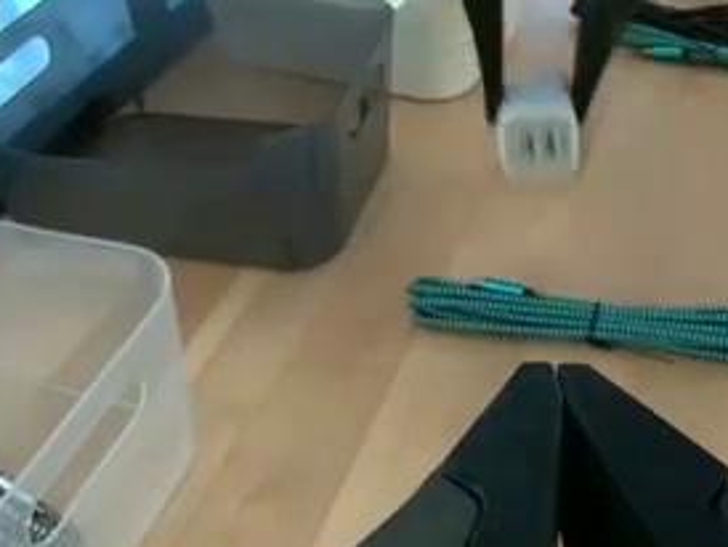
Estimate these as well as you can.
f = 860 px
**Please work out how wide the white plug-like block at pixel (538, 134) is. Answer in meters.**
0.032 m

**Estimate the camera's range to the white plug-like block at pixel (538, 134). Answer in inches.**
13.9 in

